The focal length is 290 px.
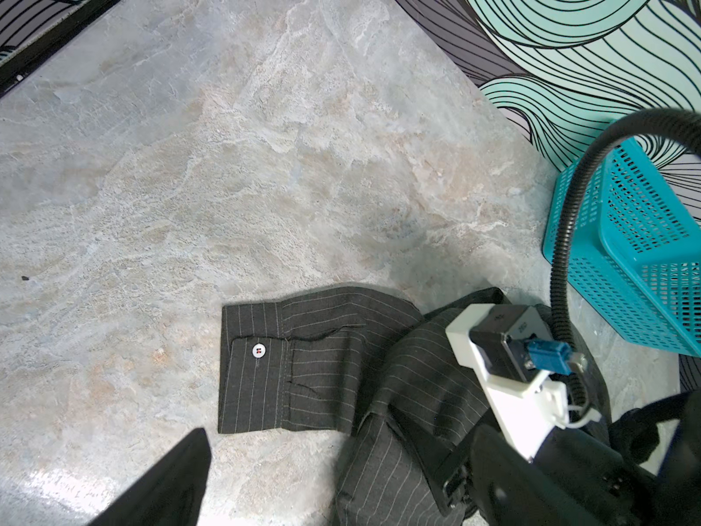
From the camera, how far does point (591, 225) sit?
438mm

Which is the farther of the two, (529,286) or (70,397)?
(529,286)

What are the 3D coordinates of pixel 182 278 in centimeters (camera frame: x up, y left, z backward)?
(-1.3, 14.8, -25.4)

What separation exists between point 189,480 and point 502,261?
47.7 centimetres

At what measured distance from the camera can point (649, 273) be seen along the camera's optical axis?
640 mm

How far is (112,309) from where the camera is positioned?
22.6cm

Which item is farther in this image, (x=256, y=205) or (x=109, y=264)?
(x=256, y=205)

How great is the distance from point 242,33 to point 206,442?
39.0 centimetres

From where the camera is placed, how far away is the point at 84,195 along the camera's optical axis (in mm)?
234

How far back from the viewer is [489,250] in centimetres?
45.3

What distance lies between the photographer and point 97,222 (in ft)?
0.77

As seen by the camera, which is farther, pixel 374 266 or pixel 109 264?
pixel 374 266

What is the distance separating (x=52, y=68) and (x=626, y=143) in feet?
2.57

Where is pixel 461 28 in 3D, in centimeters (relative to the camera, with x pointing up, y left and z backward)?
(35.6, -18.0, -49.3)

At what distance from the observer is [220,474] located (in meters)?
0.24

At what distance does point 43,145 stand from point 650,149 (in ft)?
2.74

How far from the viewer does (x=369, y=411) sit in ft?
0.90

